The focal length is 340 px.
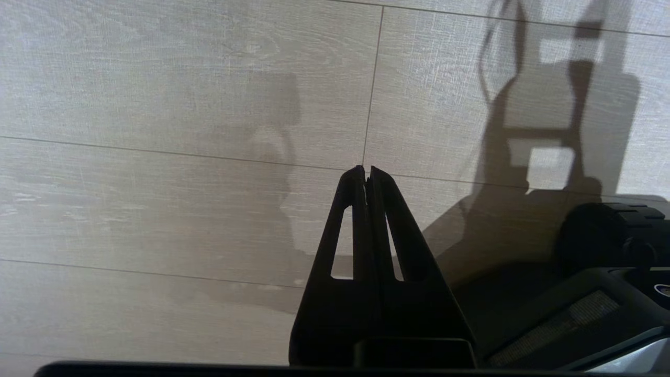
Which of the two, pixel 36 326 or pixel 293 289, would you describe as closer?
pixel 293 289

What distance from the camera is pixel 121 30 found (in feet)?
1.29

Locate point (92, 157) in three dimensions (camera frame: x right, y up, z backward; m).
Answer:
(-0.328, 0.044, -0.452)

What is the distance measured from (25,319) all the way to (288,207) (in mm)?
502

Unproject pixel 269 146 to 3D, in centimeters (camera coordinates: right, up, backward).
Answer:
(-8.7, 5.7, -44.0)

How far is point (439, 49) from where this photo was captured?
39.3 cm

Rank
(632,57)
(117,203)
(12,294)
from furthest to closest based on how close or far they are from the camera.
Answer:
(12,294)
(117,203)
(632,57)

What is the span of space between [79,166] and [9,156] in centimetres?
9.4

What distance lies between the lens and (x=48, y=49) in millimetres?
402

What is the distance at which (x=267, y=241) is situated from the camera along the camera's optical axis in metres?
0.49

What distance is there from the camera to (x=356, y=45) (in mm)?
393

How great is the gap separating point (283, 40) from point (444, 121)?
217mm

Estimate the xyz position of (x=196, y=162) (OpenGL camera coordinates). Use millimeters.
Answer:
(-187, 38, -451)

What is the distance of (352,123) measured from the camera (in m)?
0.43

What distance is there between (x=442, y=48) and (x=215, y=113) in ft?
0.93

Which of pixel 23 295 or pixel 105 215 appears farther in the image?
pixel 23 295

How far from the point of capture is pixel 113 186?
46.7 centimetres

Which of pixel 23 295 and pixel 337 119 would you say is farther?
pixel 23 295

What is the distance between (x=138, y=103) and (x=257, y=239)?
23.4 cm

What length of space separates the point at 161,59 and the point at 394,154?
30.7 centimetres

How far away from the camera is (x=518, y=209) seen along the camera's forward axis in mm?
467

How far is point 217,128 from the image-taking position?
43.3cm

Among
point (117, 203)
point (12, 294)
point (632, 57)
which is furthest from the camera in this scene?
point (12, 294)
